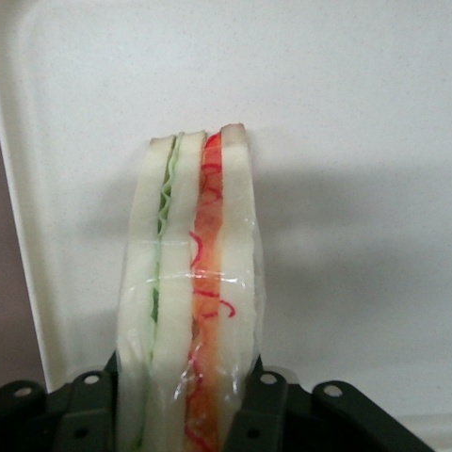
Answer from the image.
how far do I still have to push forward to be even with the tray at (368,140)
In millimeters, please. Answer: 34 mm
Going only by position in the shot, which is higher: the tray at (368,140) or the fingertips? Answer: the tray at (368,140)
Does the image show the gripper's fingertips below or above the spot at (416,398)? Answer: above
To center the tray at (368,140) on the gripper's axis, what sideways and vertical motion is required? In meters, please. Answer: 0.087 m right / 0.093 m up
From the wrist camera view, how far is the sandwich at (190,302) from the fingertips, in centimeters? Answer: 5.6 cm
